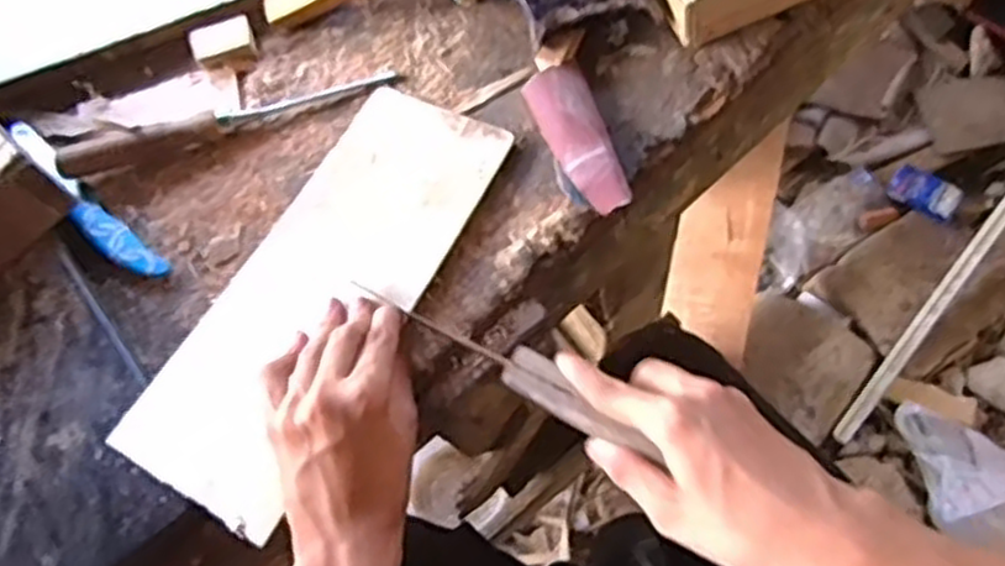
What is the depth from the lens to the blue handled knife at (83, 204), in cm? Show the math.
Opposite edges: (9, 128), (161, 278)
True size across the view ≈ 14.5 cm
Apparent size = √((161 - 9)² + (278 - 128)²) = 214 px
Focal length ≈ 870 px
Distance from the camera = focal length · true size / apparent size = 870 · 14.5 / 214 = 58.9 cm
